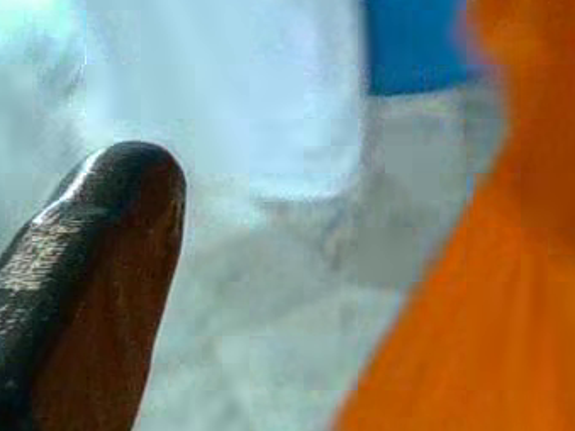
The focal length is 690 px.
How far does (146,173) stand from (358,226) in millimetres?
771

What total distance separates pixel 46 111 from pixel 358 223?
0.54 meters

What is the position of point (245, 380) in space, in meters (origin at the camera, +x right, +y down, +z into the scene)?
(-0.045, 0.183, 0.795)

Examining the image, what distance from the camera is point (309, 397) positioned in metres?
0.77

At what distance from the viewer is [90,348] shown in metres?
0.07

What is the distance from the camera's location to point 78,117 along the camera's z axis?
1056 millimetres

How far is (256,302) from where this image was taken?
32.92 inches

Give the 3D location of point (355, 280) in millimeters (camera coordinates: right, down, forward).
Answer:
(81, 76, 819)

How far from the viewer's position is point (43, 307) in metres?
0.07

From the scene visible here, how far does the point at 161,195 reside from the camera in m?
0.09

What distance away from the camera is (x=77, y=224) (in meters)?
0.08

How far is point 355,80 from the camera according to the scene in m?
0.77

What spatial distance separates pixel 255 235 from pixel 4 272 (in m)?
0.81

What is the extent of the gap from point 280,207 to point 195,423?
0.27 meters

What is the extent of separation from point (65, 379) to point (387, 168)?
833 millimetres

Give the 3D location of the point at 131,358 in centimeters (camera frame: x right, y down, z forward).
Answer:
(-1.8, 1.6, 8.3)

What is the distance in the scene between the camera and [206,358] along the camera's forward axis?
820mm
